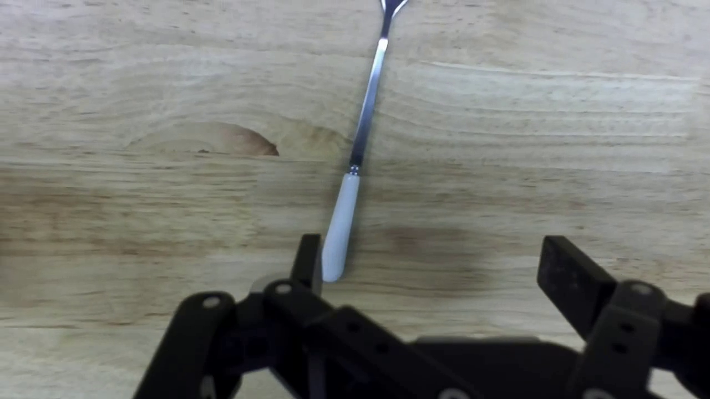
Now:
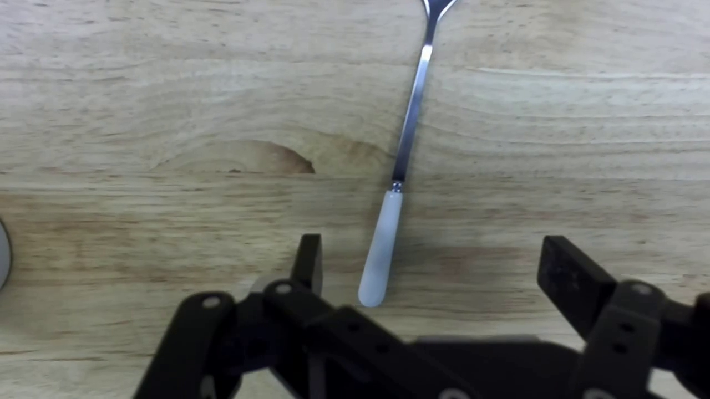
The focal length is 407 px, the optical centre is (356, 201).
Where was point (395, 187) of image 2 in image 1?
[352, 170]
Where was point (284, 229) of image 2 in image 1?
[250, 207]
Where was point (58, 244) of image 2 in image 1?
[34, 216]
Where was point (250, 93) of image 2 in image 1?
[219, 79]
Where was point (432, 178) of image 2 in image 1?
[388, 163]
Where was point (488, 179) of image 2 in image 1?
[439, 165]
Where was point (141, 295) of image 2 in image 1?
[113, 266]
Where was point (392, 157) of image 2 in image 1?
[351, 142]
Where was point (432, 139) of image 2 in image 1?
[388, 127]
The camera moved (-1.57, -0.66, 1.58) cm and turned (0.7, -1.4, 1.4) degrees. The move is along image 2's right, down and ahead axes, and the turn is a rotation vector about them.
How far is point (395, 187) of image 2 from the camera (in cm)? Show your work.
In image 1: (352, 170)
Lens distortion: small
Corrected for the turn = (352, 170) rotated by (-0.7, 1.4, -1.4) degrees = (361, 175)
Parallax in x = 361 - 395 = -34 px
Pixels from centre = 361 - 356 = 5 px
Depth = (focal length * move right - pixels from centre * move ahead) / parallax = (407 * (-1.57) - 5 * 1.58) / (-34) = (-638.99 - 7.9) / (-34) = -646.89 / (-34) = 19.0 cm
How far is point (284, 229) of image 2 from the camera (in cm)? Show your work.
In image 1: (250, 207)
Lens distortion: small
Corrected for the turn = (250, 207) rotated by (-0.7, 1.4, -1.4) degrees = (261, 214)
Parallax in x = 261 - 284 = -23 px
Pixels from centre = 261 - 356 = -95 px
Depth = (focal length * move right - pixels from centre * move ahead) / parallax = (407 * (-1.57) - (-95) * 1.58) / (-23) = (-638.99 - (-150.1)) / (-23) = -488.89 / (-23) = 21.3 cm
